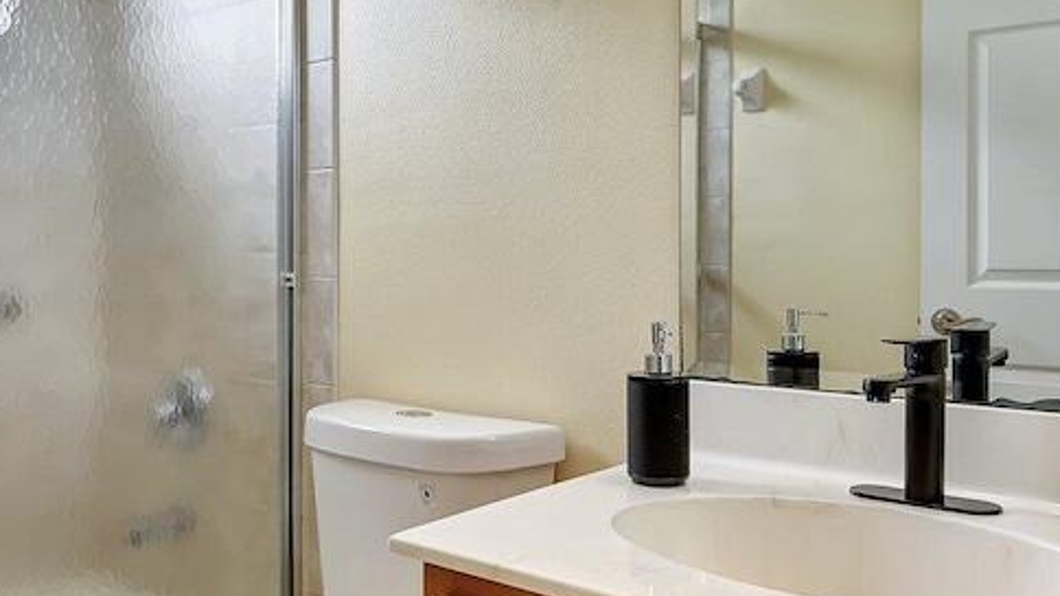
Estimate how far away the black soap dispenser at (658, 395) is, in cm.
119.1
